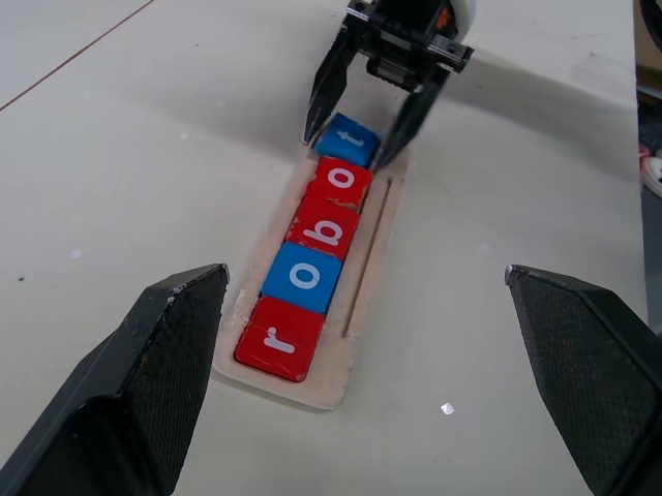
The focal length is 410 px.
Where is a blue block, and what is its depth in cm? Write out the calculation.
Position in the image: (304, 274)
Opposite edges: (271, 266), (334, 288)
Apparent size = √((334 - 271)² + (288 - 266)²) = 67 px
True size ≈ 3.2 cm
Distance from the camera = focal length · true size / apparent size = 410 · 3.2 / 67 = 19.6 cm
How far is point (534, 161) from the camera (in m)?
0.278
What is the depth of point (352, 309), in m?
0.196
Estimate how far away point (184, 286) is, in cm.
7.7
